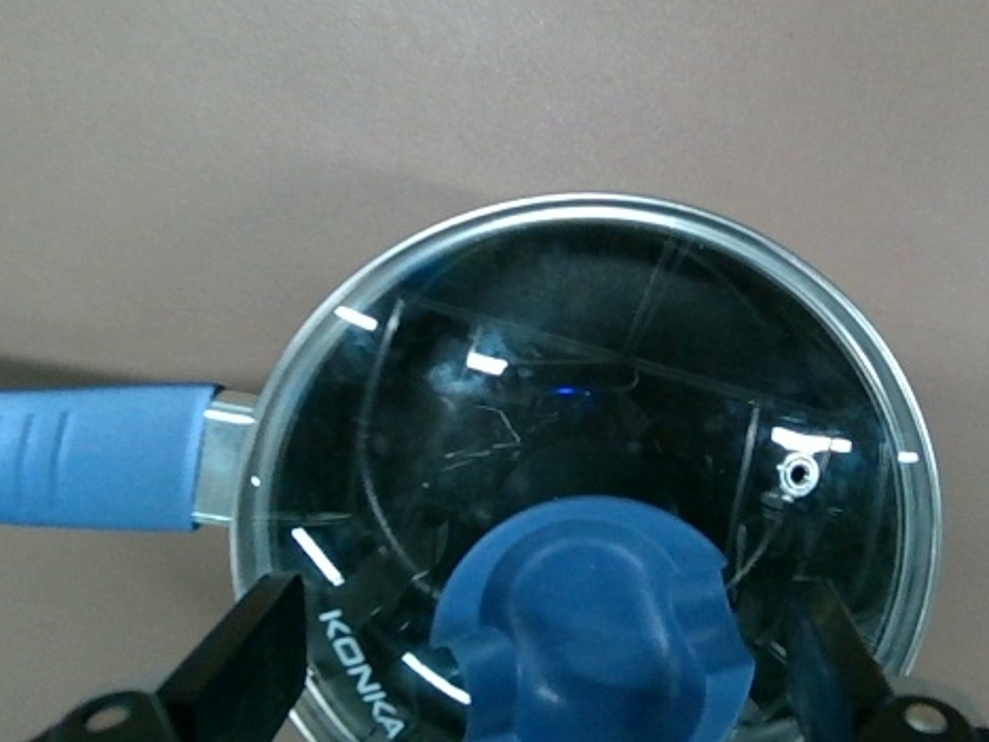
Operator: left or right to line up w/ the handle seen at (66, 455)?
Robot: Confirmed: left.
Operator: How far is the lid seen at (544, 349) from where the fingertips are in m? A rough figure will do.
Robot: 0.06m.
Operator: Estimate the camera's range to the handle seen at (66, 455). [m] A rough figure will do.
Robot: Looks like 0.20m.
